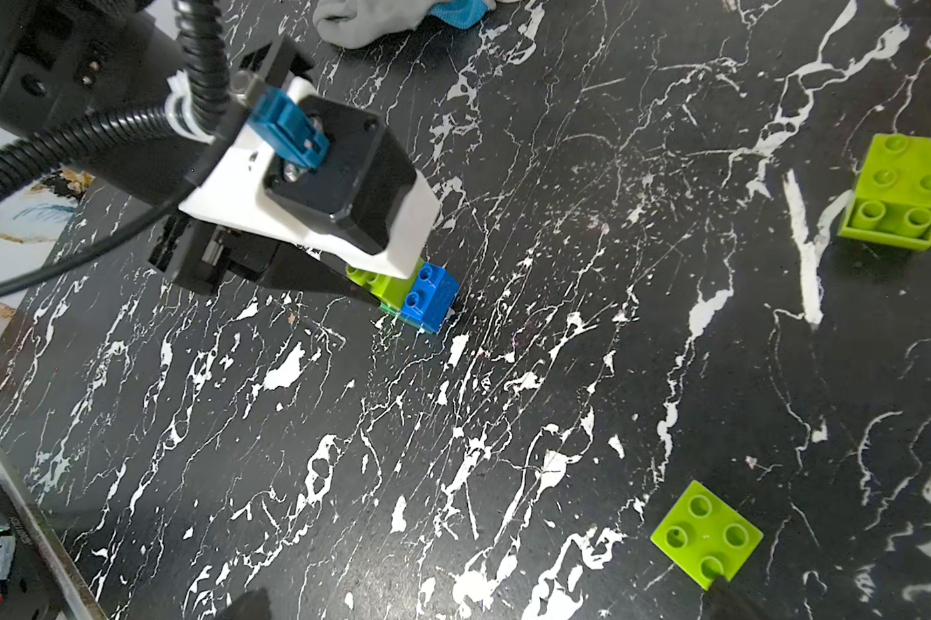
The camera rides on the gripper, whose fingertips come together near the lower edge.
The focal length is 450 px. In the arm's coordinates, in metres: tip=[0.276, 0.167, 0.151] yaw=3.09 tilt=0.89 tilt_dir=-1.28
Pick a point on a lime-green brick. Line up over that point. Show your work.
Lime-green brick: at (703, 535)
Where the gripper would land: (605, 571)
Error right in the image ≈ 0.045 m
Error up in the image ≈ 0.015 m
Image right, in the arm's axes = (cos(yaw), sin(yaw)) = (cos(3.09), sin(3.09)) = (-0.999, 0.052)
Image up, in the arm's axes = (-sin(yaw), cos(yaw)) = (-0.052, -0.999)
Move = error right × image right + error up × image up = 0.045 × (-0.999, 0.052) + 0.015 × (-0.052, -0.999) = (-0.046, -0.013) m
Target = tip + move = (0.276, 0.167) + (-0.046, -0.013) = (0.230, 0.154) m
Distance to move = √((-0.046)² + (-0.013)²) = 0.048 m
Already lined up (within 0.02 m)? 0.048 ≥ 0.02, so no
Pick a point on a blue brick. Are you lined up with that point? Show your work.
Blue brick: at (427, 302)
Where the gripper would land: (605, 571)
Error right in the image ≈ -0.084 m
Error up in the image ≈ 0.132 m
Image right, in the arm's axes = (cos(yaw), sin(yaw)) = (cos(3.09), sin(3.09)) = (-0.999, 0.052)
Image up, in the arm's axes = (-sin(yaw), cos(yaw)) = (-0.052, -0.999)
Move = error right × image right + error up × image up = -0.084 × (-0.999, 0.052) + 0.132 × (-0.052, -0.999) = (0.077, -0.136) m
Target = tip + move = (0.276, 0.167) + (0.077, -0.136) = (0.353, 0.031) m
Distance to move = √(0.077² + (-0.136)²) = 0.156 m
Lined up (within 0.02 m)? 0.156 ≥ 0.02, so no
